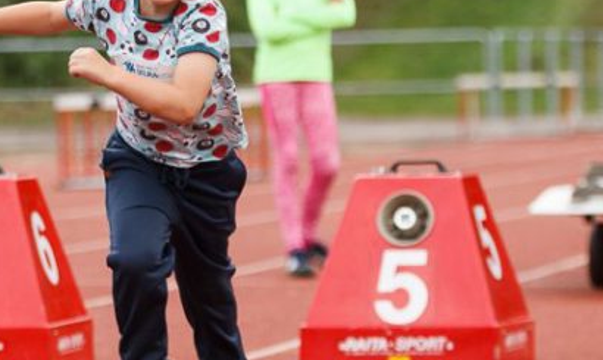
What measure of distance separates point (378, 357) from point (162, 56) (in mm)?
5084

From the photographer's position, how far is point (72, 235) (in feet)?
110

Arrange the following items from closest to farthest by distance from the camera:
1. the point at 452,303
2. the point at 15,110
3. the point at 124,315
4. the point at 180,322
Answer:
the point at 124,315 → the point at 452,303 → the point at 180,322 → the point at 15,110

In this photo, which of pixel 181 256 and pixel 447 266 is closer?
pixel 181 256

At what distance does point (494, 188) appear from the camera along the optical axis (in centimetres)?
4521

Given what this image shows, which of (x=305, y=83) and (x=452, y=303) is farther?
(x=305, y=83)

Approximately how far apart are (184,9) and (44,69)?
175ft

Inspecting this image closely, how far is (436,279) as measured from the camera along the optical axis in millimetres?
18808

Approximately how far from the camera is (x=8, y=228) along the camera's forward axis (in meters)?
18.8

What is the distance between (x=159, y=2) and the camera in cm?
1379

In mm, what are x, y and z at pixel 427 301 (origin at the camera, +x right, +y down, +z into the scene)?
(496, 482, 18807)

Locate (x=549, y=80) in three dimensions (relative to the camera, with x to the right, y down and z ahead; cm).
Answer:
(360, -145, 6934)

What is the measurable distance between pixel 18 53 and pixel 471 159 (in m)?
11.4

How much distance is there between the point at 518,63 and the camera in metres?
76.2

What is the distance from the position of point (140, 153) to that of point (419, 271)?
4769 mm

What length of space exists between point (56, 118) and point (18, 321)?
4312 centimetres

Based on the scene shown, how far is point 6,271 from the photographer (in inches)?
737

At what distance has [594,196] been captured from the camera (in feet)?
83.5

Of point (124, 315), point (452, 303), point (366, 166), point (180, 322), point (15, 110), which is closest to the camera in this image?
point (124, 315)

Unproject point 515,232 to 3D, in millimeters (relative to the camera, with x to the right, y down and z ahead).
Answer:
(1527, 378, 34059)

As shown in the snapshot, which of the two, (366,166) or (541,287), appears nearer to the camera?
(541,287)

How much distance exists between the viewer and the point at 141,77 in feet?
44.7

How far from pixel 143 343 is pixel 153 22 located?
1.08m
